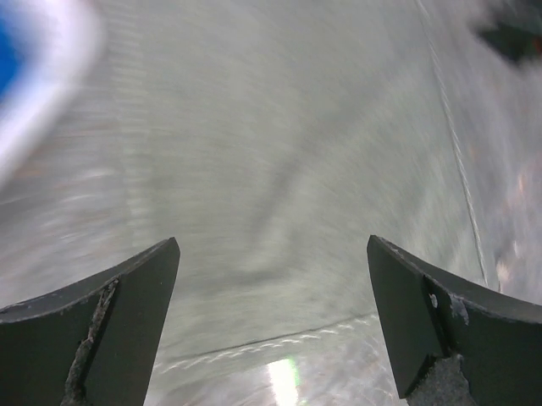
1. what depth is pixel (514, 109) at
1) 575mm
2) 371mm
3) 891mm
1)
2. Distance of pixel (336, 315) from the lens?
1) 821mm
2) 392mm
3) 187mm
2)
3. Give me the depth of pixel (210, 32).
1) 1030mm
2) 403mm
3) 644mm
2)
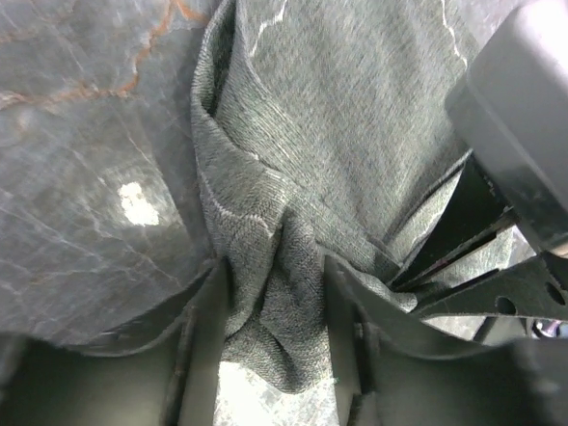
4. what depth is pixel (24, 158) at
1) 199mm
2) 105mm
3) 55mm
2)
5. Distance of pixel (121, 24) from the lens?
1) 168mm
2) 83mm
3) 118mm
3)
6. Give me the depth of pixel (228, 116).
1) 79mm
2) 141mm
2)
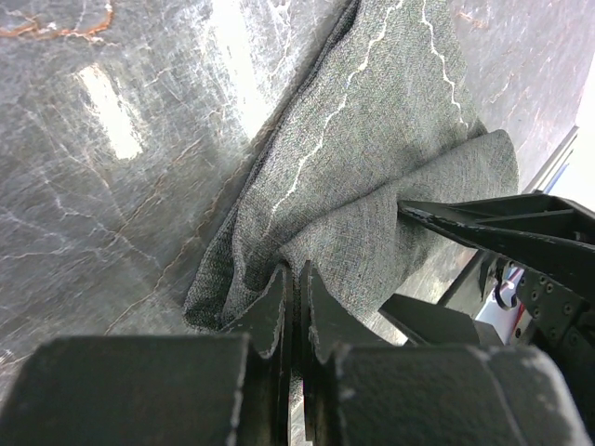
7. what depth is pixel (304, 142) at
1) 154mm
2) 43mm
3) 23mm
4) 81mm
1)
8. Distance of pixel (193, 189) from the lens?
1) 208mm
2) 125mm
2)
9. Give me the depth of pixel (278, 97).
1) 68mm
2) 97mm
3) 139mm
3)
